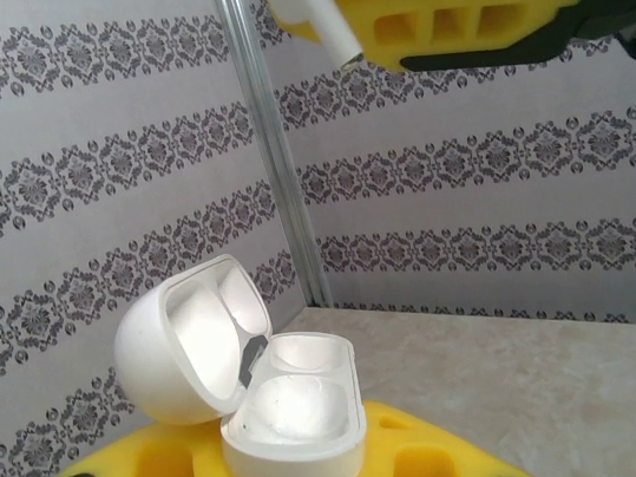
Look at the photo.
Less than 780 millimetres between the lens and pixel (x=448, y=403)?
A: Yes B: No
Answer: A
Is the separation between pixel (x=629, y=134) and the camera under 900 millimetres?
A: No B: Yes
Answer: B
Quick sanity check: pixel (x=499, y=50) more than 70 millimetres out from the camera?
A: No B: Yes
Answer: B
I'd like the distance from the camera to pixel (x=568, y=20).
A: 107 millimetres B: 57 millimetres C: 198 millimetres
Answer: A
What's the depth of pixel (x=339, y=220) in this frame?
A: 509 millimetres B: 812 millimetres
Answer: B
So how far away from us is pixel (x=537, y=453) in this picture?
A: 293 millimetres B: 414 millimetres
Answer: B
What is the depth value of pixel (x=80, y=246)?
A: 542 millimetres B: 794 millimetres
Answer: A
